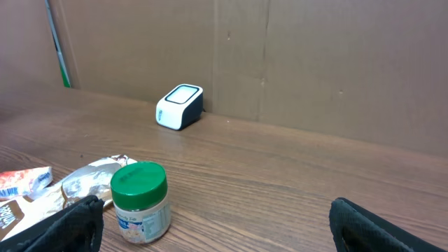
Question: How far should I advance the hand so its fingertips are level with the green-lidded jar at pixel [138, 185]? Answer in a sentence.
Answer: The fingertips would draw even with the green-lidded jar at pixel [138, 185] after a forward move of 139 mm.

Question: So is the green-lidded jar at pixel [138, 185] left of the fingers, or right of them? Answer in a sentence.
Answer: The side of the gripper that the green-lidded jar at pixel [138, 185] is on is the left.

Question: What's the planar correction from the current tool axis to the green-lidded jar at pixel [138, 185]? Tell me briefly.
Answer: Go 98 mm left and 103 mm down.

